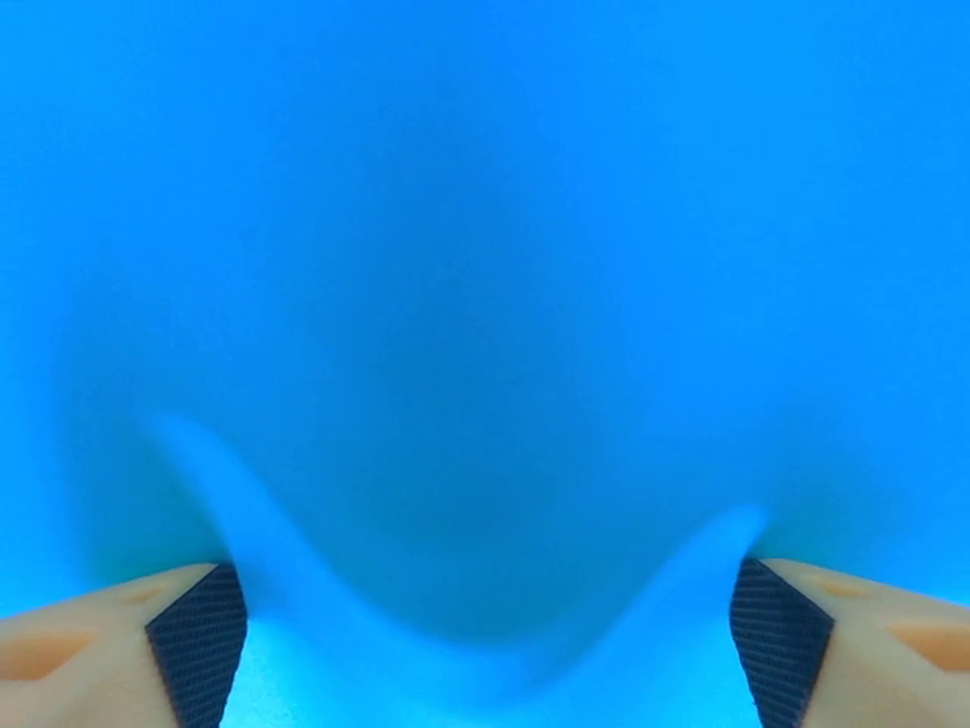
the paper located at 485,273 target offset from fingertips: left: 0 inches, up: 2 inches, back: 0 inches
